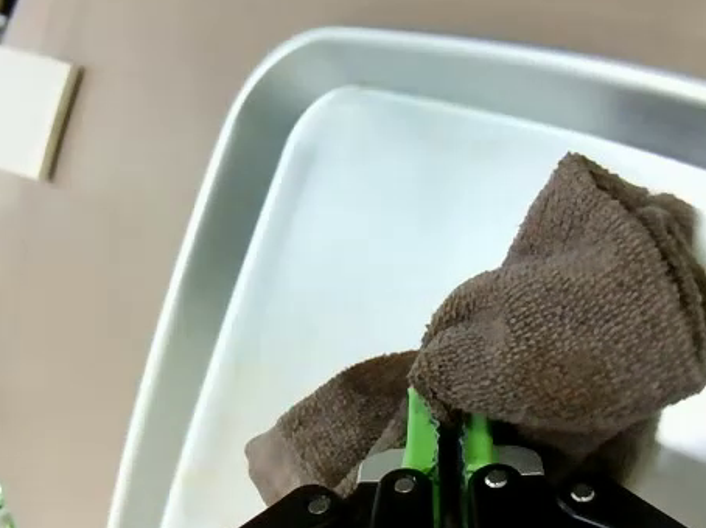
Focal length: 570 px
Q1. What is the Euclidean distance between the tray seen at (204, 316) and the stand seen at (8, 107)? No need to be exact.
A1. approximately 13 inches

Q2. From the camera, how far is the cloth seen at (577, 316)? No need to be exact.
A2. approximately 4 inches

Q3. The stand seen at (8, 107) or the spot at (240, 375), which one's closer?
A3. the spot at (240, 375)

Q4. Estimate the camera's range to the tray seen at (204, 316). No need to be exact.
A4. approximately 10 inches

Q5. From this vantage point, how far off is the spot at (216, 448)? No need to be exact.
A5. approximately 10 inches

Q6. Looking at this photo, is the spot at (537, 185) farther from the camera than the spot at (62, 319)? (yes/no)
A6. no

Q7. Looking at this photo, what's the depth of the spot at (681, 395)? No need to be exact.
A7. approximately 4 inches

